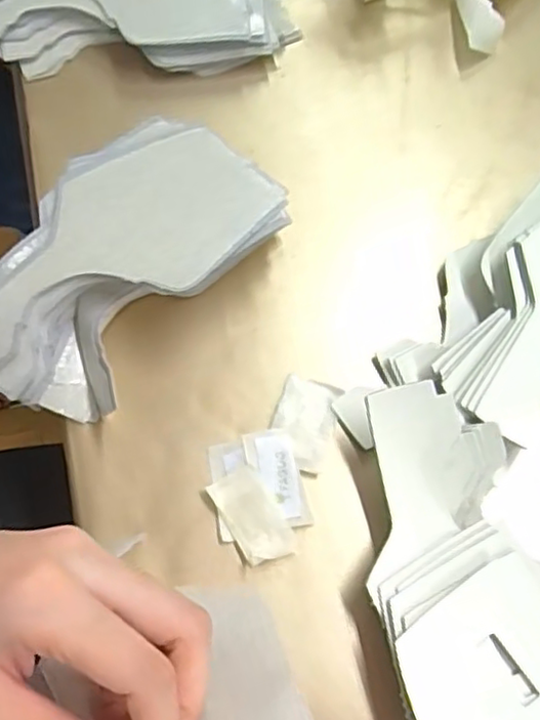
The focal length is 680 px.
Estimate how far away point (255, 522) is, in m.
0.364
